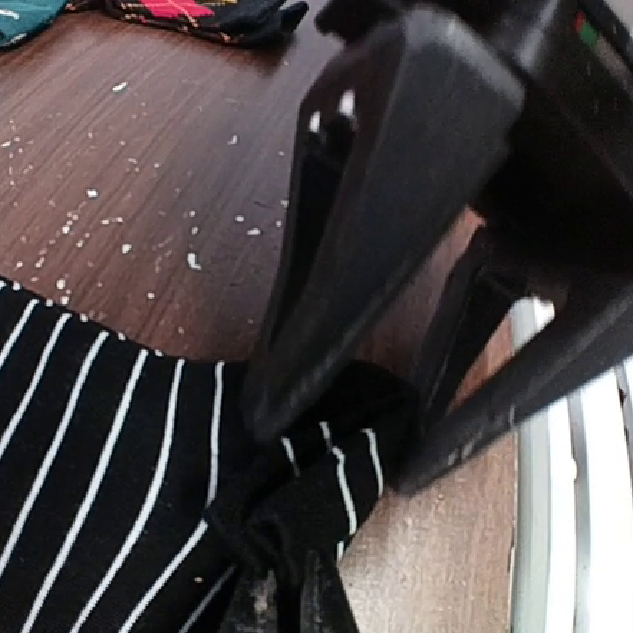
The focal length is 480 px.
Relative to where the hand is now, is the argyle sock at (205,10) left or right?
left
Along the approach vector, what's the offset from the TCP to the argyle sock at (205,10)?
22.6 centimetres
